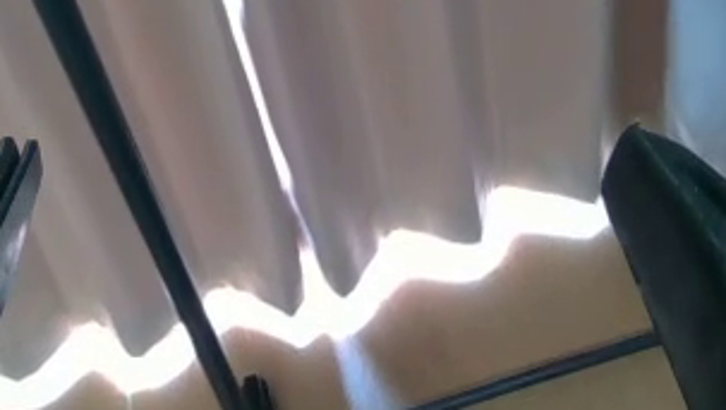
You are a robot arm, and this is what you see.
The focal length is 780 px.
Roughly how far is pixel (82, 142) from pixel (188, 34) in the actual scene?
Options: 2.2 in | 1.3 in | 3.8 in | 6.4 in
6.4 in

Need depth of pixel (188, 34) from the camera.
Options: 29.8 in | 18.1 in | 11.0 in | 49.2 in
29.8 in

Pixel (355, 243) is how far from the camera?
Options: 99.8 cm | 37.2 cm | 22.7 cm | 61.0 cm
99.8 cm

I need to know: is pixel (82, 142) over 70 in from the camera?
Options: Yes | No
No

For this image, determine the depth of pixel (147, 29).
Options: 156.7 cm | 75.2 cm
75.2 cm

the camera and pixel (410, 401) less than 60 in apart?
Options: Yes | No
Yes

